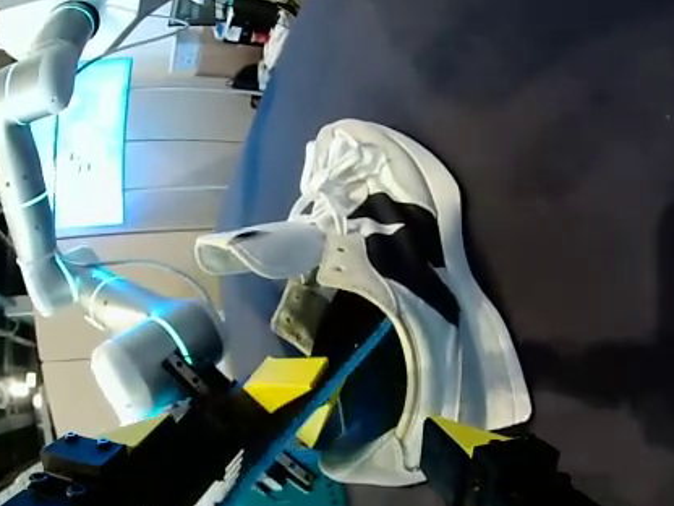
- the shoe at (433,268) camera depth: 18.7 centimeters
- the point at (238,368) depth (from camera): 88.4 centimeters
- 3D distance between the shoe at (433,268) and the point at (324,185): 8.8 centimeters
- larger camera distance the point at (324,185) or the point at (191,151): the point at (191,151)
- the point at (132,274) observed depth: 193.2 centimeters
